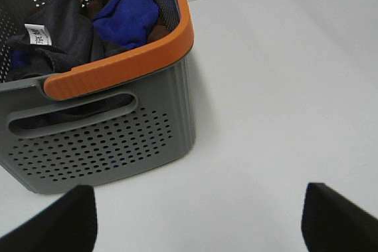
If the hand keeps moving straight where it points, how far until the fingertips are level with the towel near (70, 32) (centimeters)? About 40.6 centimeters.
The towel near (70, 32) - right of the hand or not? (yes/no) no
